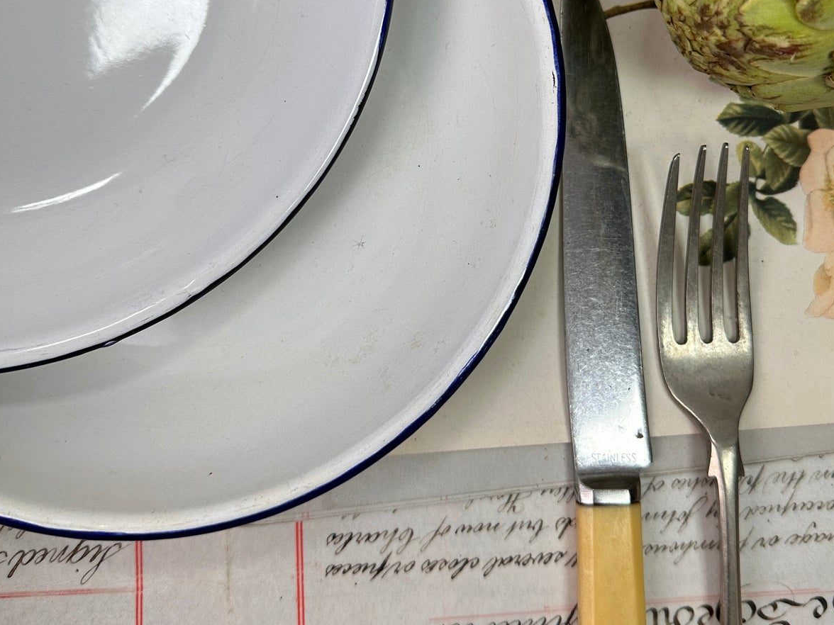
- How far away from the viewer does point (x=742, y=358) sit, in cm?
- Approx. 32.4 cm.
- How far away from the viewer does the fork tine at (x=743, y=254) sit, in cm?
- Approx. 32.6 cm.
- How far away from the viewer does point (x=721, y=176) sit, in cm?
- Approx. 33.1 cm.
